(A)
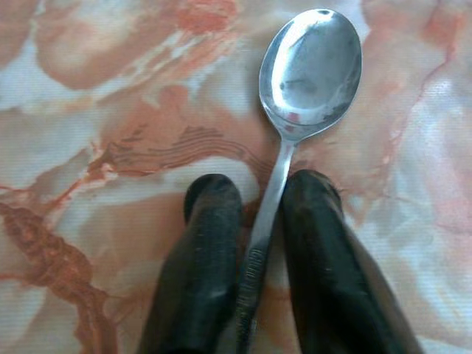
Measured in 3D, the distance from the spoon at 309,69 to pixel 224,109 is 3.9 cm.
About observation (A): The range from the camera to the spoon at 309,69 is 12.2 cm.
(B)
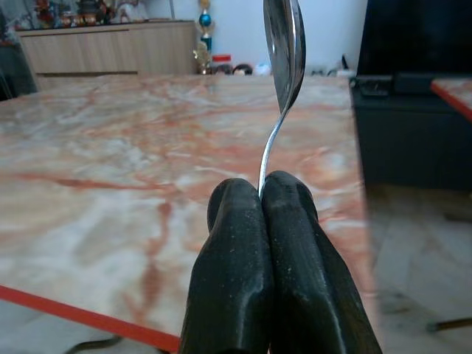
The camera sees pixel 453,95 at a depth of 63.0 cm.
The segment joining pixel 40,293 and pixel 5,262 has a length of 5.7 cm.
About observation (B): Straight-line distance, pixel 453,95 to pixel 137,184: 67.4 cm.
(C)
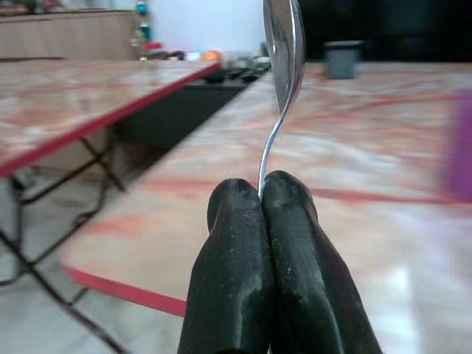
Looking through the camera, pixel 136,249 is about 21.6 cm away.
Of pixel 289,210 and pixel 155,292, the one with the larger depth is pixel 155,292.
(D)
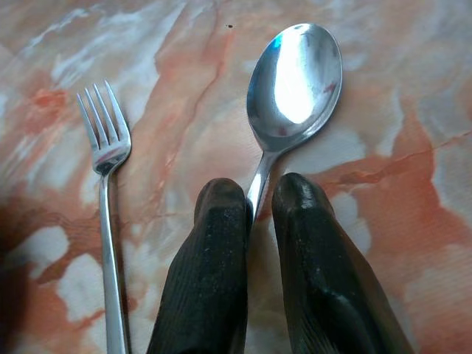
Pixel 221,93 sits 15.7 cm from the camera.
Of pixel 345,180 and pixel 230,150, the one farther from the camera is pixel 230,150.
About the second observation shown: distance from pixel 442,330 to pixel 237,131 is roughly 93.4 cm
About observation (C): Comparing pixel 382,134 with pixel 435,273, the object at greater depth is pixel 382,134.
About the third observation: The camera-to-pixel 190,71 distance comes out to 84.6 cm.
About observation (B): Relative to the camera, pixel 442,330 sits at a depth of 90.4 cm.
